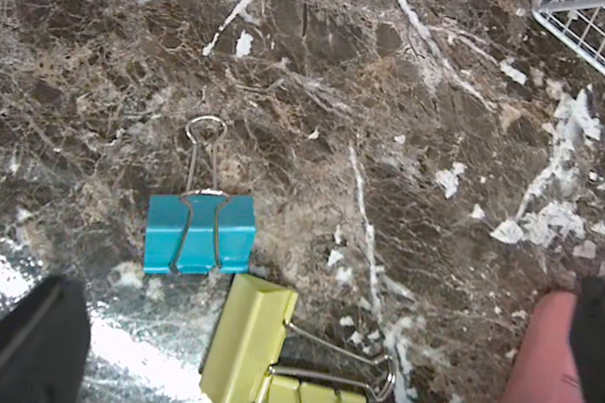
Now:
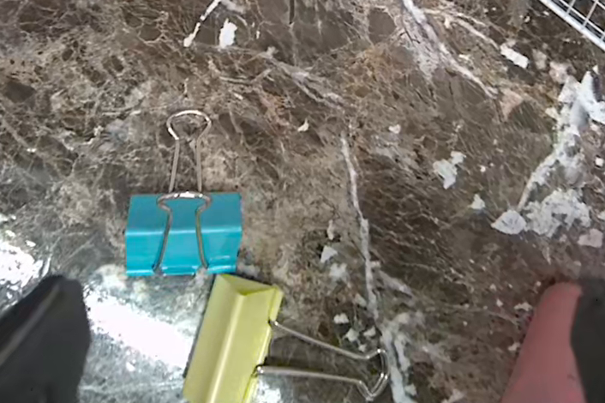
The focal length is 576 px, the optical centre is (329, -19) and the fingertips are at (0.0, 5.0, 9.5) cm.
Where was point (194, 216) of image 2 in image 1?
[213, 215]
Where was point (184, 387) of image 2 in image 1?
[201, 382]
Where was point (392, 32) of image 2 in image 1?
[398, 46]
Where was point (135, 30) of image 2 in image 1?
[158, 38]
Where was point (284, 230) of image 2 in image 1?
[293, 233]
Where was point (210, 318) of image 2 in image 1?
[229, 315]
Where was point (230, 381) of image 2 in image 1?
[246, 377]
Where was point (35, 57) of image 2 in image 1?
[63, 61]
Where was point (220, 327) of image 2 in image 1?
[239, 324]
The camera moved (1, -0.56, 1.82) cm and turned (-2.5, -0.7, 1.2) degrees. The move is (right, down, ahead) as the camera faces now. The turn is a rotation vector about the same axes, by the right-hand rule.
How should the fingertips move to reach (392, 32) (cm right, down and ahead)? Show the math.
Same point in image 1: (398, 46)
Lens distortion: small
Without the rotation = (398, 46) rotated by (2.5, 0.7, -1.2) degrees = (406, 19)
Disparity in x = 406 - 392 = 14 px
Pixels from centre = 406 - 329 = 77 px
Depth = (focal length × move right - pixels from centre × move ahead) / disparity = (576 × 1 - 77 × 1.82) / 14 = (576 - 140.14) / 14 = 435.86 / 14 = 31.1 cm
Right of the camera ≈ 3.4 cm
Down from the camera ≈ 2.6 cm
Offset = (right, down, depth) - fingertips = (3.4, 2.6, 31.1) - (0.0, 5.0, 9.5) = (3.4, -2.4, 21.6) cm
Between the fingers? no
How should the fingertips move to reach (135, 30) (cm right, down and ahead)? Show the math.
Same point in image 1: (158, 38)
Lens distortion: small
Without the rotation = (158, 38) rotated by (2.5, 0.7, -1.2) degrees = (167, 16)
Disparity in x = 167 - 135 = 32 px
Pixels from centre = 167 - 329 = -162 px
Depth = (focal length × move right - pixels from centre × move ahead) / disparity = (576 × 1 - (-162) × 1.82) / 32 = (576 - (-294.84)) / 32 = 870.84 / 32 = 27.2 cm
Right of the camera = (x - centre x) × depth / focal length = (135 - 329) × 27.2 / 576 = -9.2 cm
Down from the camera = (y - centre y) × depth / focal length = (30 - (-19)) × 27.2 / 576 = 2.3 cm
Offset = (right, down, depth) - fingertips = (-9.2, 2.3, 27.2) - (0.0, 5.0, 9.5) = (-9.2, -2.7, 17.7) cm
Between the fingers? no
